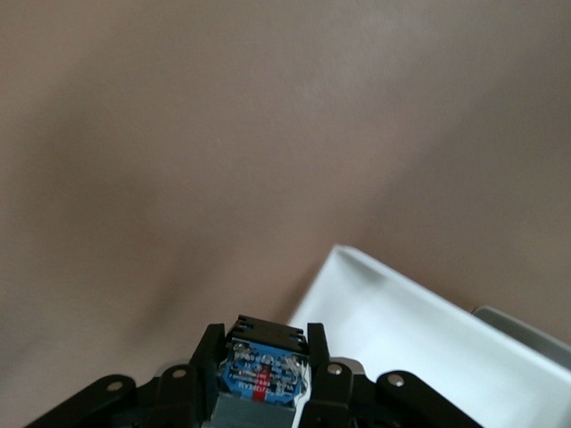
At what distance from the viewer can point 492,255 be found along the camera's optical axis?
303 millimetres

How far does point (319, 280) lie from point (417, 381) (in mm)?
192

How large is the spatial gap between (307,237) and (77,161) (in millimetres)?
207

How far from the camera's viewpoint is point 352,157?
296 millimetres

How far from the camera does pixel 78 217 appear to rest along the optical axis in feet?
0.967

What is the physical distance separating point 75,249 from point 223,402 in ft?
0.755

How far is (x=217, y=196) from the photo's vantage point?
29.6 cm

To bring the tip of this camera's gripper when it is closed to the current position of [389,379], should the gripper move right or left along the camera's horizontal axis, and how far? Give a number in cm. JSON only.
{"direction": "right", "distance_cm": 4.3}

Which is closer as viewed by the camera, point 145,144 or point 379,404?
point 379,404

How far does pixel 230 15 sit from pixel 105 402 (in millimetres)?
290

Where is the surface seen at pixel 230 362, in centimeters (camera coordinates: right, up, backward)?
(-2.3, -6.0, -14.0)

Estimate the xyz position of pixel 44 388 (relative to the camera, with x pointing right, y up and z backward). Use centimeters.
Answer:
(-21.6, -15.4, -30.4)

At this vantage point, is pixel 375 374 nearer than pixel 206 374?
No

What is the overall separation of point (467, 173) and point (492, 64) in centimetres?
9.5

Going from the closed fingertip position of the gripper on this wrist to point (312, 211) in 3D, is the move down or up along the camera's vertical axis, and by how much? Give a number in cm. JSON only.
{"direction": "up", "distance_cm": 6.3}

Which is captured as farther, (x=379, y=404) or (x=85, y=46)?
(x=85, y=46)

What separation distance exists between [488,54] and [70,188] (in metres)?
0.375

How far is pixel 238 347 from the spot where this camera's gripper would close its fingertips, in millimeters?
24

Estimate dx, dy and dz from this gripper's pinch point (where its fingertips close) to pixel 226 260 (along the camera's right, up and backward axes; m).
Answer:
(-0.042, 0.020, -0.136)

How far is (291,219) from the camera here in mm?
298

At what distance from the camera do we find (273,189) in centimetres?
29.6

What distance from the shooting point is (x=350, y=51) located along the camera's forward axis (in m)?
0.290

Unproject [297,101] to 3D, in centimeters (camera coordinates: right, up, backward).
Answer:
(0.8, 9.7, -29.2)

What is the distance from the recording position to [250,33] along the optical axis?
287 millimetres

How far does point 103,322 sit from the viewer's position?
0.301 metres
